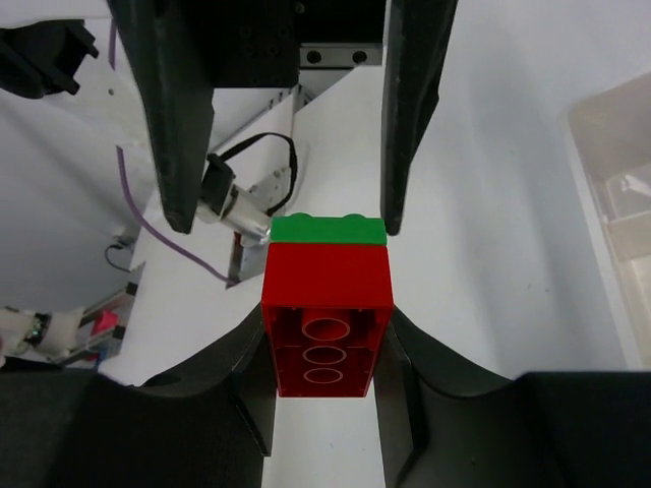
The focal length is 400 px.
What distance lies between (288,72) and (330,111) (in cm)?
54.5

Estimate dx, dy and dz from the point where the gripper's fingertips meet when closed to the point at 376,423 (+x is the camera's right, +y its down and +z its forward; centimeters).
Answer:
(4.6, 15.0, 24.2)

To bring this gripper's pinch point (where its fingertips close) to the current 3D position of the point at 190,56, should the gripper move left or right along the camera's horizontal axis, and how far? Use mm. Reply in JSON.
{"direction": "left", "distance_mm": 49}

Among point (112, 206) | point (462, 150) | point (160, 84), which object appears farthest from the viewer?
point (112, 206)

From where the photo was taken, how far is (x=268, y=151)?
76.8cm

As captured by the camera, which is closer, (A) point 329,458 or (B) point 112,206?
(A) point 329,458

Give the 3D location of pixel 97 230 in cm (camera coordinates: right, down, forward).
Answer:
(-80.0, -6.3, 134.6)

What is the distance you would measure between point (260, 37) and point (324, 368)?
0.131 metres

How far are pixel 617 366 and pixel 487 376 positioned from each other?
274mm

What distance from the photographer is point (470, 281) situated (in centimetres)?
38.5

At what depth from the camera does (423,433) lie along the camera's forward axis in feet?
0.227

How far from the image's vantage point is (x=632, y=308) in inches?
11.23

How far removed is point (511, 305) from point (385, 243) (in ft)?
0.935

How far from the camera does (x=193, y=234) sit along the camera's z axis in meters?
0.867

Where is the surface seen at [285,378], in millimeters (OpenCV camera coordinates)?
(-16, 43, 132)

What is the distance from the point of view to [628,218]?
24.9cm

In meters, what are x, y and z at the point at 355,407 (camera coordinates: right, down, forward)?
(0.023, 0.165, 0.415)

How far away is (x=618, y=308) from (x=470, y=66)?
1.281 ft

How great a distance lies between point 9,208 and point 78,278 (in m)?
0.357

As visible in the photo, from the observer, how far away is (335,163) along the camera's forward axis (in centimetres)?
62.0

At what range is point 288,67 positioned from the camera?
0.562 feet

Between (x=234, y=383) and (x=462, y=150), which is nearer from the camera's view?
(x=234, y=383)

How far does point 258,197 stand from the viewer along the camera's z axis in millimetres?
712

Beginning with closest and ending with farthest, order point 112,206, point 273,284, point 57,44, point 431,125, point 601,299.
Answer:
point 273,284
point 601,299
point 57,44
point 431,125
point 112,206

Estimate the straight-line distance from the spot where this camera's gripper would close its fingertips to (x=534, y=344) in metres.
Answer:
0.247

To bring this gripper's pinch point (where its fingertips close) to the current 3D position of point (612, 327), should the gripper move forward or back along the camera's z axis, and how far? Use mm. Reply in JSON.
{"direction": "forward", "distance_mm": 142}

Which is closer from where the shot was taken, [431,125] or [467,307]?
[467,307]
